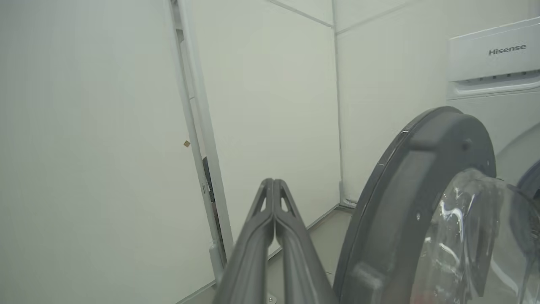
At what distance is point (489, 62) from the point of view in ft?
1.275

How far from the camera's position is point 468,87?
0.425 m
